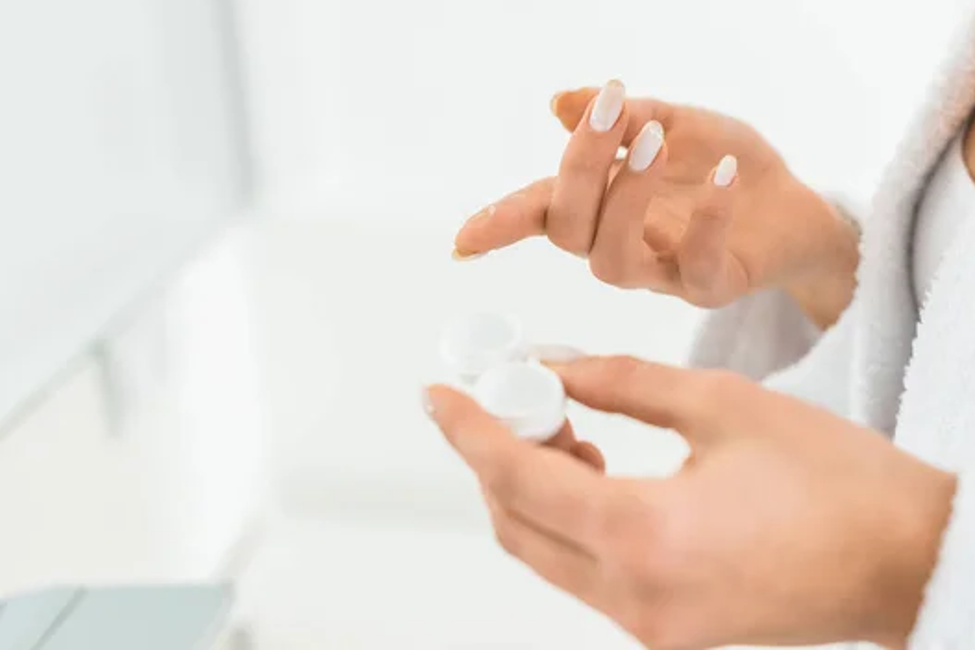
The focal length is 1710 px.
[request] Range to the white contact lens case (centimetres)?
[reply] Roughly 56.1 cm from the viewpoint.
